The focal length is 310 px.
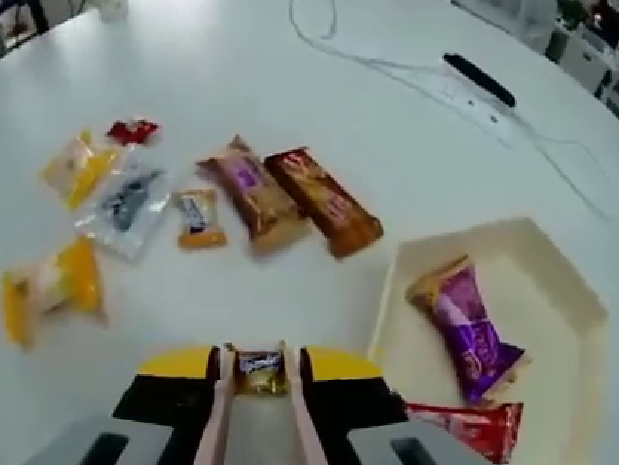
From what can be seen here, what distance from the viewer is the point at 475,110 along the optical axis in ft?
0.992

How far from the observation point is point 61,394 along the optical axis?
4.42 inches

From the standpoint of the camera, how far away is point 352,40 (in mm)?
354

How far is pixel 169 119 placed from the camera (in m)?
0.230

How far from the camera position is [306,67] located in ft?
0.976

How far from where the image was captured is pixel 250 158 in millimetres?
196

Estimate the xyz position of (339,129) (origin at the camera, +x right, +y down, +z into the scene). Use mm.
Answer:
(26, -82, 246)

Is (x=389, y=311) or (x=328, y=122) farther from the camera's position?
(x=328, y=122)

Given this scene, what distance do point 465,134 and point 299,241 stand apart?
208 millimetres

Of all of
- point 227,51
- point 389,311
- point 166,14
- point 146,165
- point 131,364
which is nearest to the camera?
point 131,364

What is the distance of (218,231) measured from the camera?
0.583ft

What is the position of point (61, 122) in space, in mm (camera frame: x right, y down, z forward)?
(-231, -101, 215)

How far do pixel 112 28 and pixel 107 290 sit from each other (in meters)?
0.434

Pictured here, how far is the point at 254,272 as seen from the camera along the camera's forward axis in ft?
0.564

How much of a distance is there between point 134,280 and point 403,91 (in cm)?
29.8

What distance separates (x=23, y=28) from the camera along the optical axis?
180.7 cm

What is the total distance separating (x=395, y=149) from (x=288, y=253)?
0.425 feet

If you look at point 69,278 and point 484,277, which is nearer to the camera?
point 69,278

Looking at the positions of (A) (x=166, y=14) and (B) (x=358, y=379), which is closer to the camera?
(B) (x=358, y=379)

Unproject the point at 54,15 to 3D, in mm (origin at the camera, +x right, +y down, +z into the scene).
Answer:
(-1487, -1289, 1065)

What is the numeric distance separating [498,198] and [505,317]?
10.6cm

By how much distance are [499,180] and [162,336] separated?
283 millimetres

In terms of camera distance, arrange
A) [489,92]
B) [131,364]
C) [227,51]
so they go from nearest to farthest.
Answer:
[131,364] → [227,51] → [489,92]
